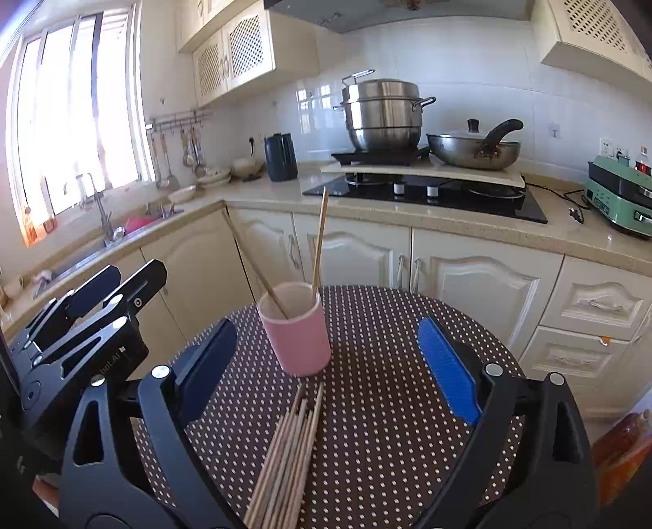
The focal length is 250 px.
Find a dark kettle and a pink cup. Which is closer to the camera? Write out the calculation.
Dark kettle: pixel (281, 157), depth ≈ 110.6 cm
Pink cup: pixel (296, 330), depth ≈ 28.5 cm
Depths: 28.5 < 110.6
Closer: pink cup
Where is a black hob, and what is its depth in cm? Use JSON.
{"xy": [428, 191], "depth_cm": 63.7}
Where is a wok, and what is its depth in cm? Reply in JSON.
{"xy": [475, 149], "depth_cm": 55.0}
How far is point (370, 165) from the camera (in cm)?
76.3
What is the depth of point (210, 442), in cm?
22.6
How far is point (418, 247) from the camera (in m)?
0.621
